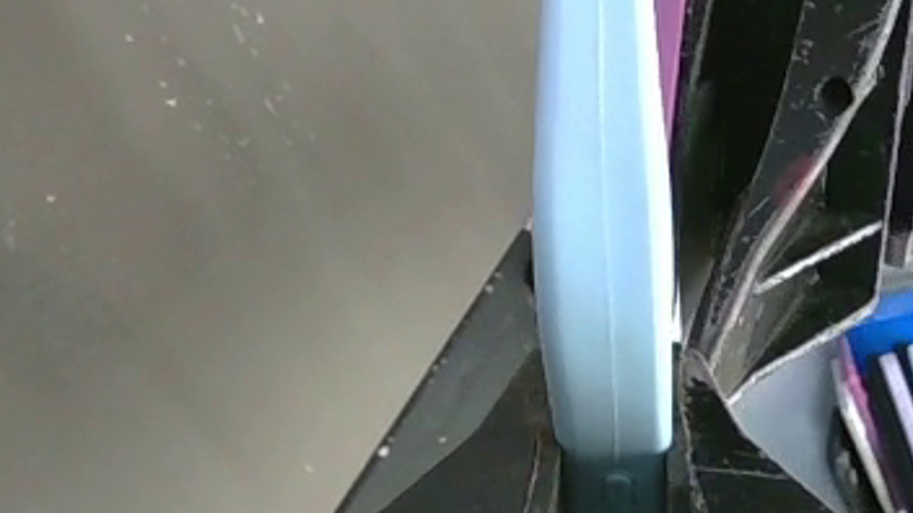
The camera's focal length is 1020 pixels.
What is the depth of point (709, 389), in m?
0.124
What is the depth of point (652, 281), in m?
0.089
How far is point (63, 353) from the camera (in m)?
0.259
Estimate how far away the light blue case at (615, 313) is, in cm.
9.1
